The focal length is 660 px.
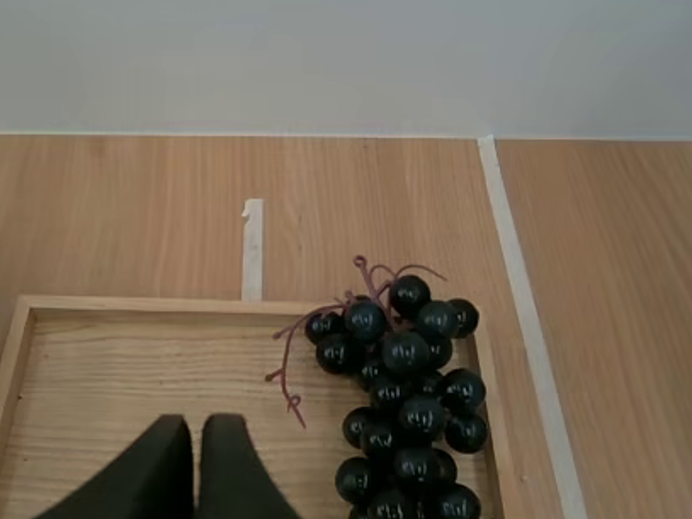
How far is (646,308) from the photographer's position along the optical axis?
1.360ft

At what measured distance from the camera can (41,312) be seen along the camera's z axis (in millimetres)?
350

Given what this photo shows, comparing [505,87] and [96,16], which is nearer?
[96,16]

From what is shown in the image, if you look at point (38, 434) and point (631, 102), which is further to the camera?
point (631, 102)

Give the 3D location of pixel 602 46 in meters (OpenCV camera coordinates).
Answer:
(0.158, -0.132, 0.426)

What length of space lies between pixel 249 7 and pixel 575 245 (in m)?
0.251

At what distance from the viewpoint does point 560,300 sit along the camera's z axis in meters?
0.412

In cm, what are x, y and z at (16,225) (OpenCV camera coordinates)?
(-21.3, -2.2, 40.4)

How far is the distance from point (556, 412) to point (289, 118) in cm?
25.2

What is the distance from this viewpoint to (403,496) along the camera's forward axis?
28.0 centimetres

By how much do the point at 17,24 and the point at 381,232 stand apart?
0.257 m

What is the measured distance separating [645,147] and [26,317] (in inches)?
16.89

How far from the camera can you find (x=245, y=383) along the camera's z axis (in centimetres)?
35.2

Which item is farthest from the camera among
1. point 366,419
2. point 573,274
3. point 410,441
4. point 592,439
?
point 573,274

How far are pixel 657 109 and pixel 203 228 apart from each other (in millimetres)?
320

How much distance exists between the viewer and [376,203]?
442 mm

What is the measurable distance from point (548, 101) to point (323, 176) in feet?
0.523

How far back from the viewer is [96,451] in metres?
0.322

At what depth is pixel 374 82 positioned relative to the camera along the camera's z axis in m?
0.436

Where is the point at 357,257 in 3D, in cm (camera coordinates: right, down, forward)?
(0.7, -0.1, 41.3)

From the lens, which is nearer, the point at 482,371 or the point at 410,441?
the point at 410,441

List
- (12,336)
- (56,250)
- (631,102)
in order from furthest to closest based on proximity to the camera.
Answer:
(631,102) → (56,250) → (12,336)

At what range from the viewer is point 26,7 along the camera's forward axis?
14.43 inches
